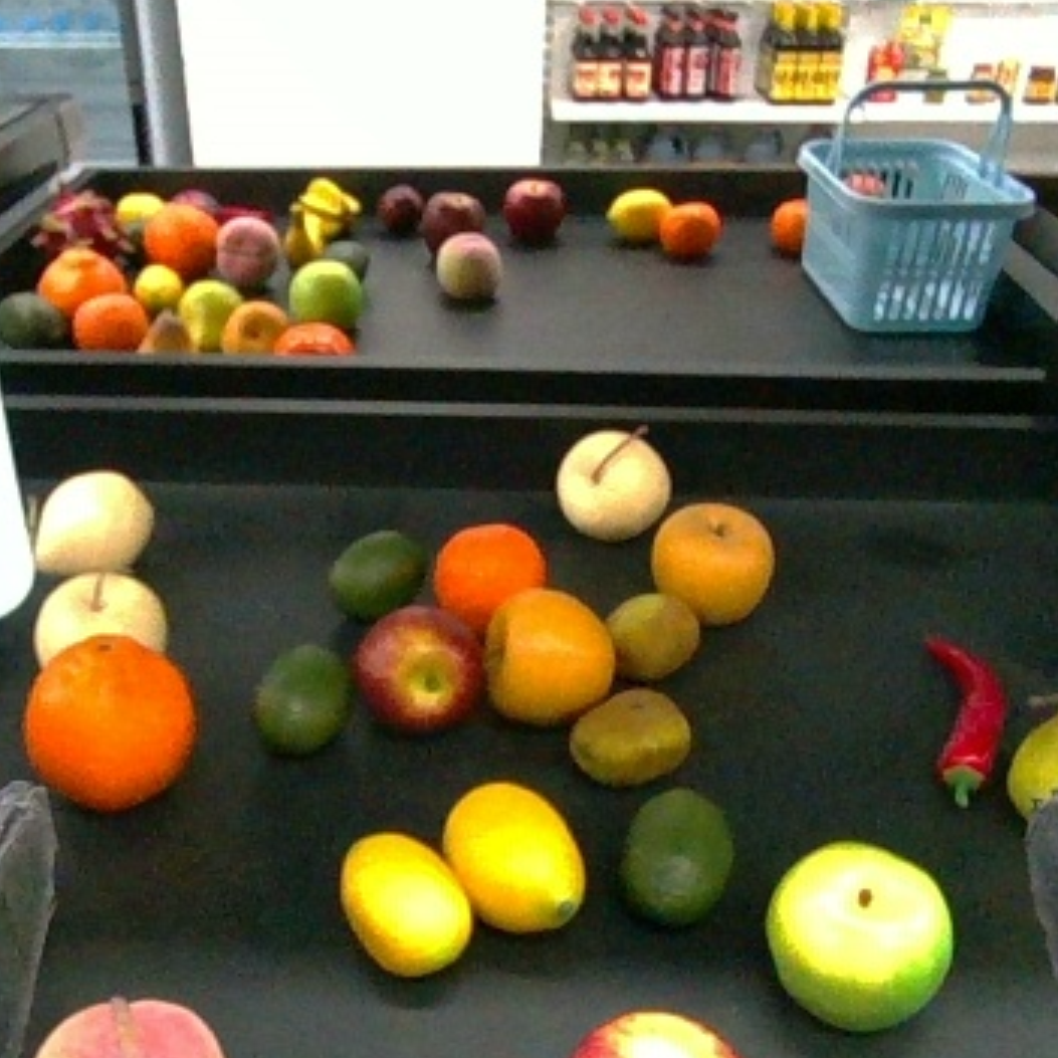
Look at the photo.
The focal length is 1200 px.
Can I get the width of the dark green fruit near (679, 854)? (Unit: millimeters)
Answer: Around 57 mm
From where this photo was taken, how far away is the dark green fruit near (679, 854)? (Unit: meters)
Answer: Around 0.616 m
